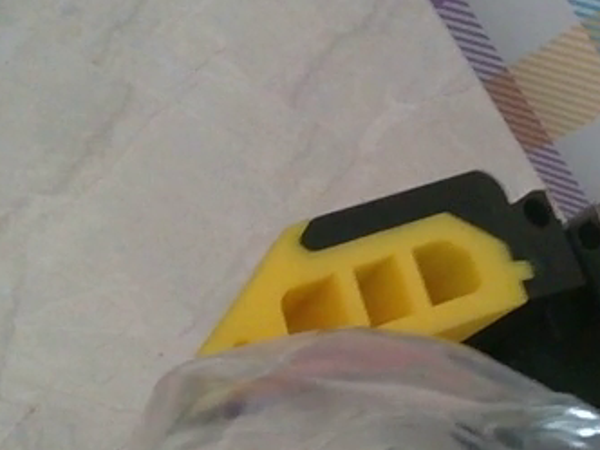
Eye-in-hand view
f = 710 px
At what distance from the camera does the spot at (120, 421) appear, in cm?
Approximately 38 centimeters.

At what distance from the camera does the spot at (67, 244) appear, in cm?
Approximately 40 centimeters.

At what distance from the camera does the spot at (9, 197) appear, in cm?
Approximately 39 centimeters.

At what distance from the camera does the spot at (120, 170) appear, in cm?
Approximately 43 centimeters.

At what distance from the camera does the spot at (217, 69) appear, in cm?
Approximately 50 centimeters.

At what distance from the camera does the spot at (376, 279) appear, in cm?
Approximately 12 centimeters.

